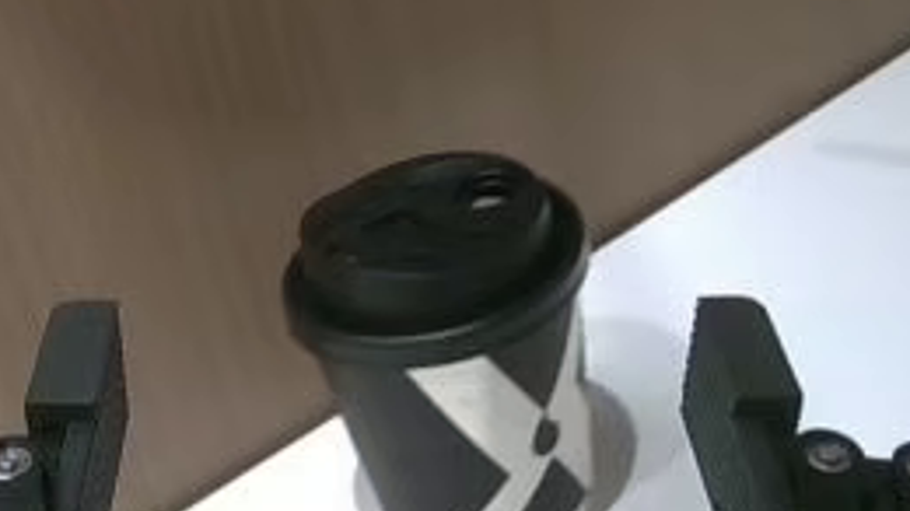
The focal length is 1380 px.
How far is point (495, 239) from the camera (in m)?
0.372
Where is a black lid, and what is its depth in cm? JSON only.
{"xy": [435, 250], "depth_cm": 37.4}
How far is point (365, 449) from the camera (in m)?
0.395
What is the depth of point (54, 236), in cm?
42.9
